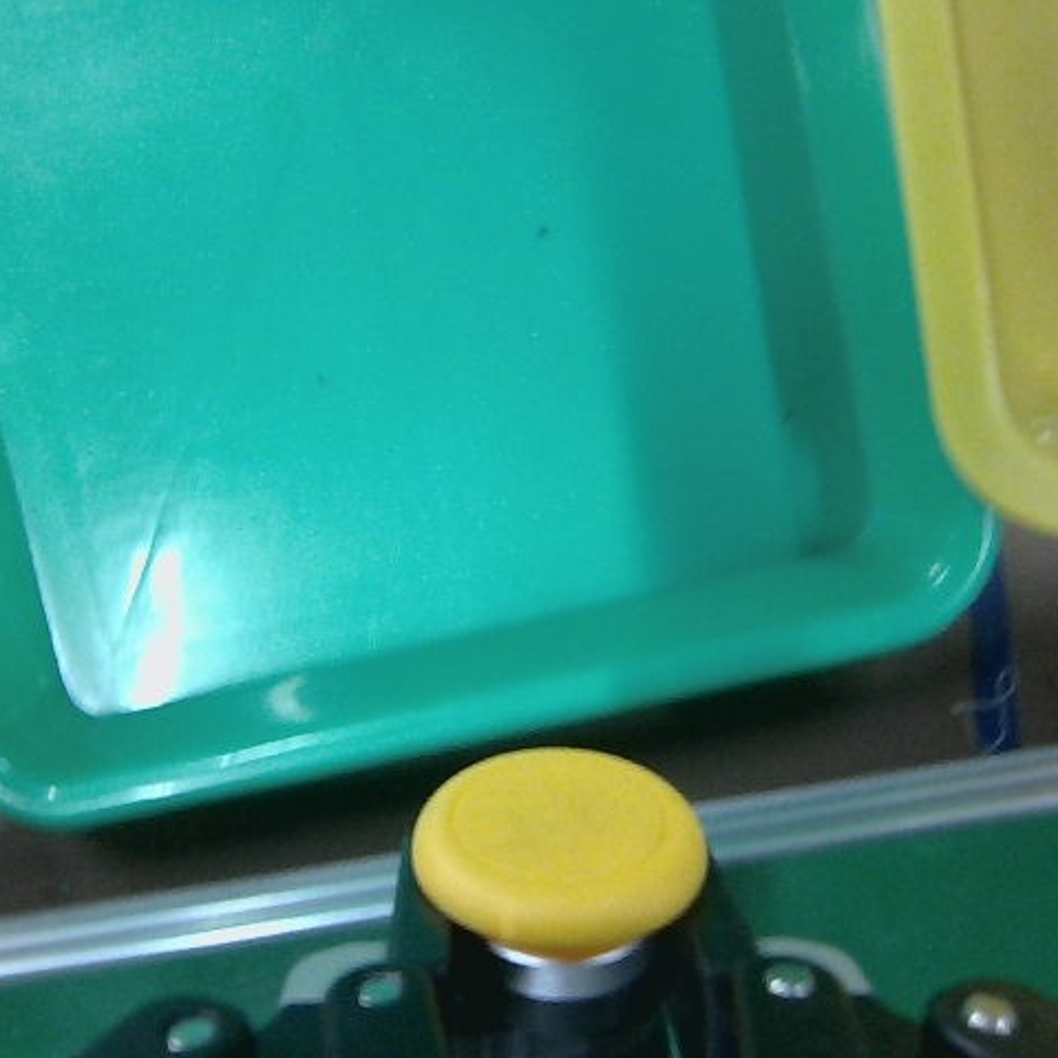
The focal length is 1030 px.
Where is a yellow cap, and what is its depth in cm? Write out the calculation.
Location: (564, 853)
Edge pixels: (411, 853), (705, 853)
Size in pixels = 705 − 411 = 294 px
Actual size ≈ 4.0 cm
Distance from the camera = focal length × actual size / size in pixels = 1030 × 4.0 / 294 = 14.0 cm
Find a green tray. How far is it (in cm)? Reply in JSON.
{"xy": [367, 383], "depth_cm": 25.4}
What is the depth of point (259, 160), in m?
0.25
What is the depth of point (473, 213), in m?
0.25
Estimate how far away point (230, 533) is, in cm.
25.9
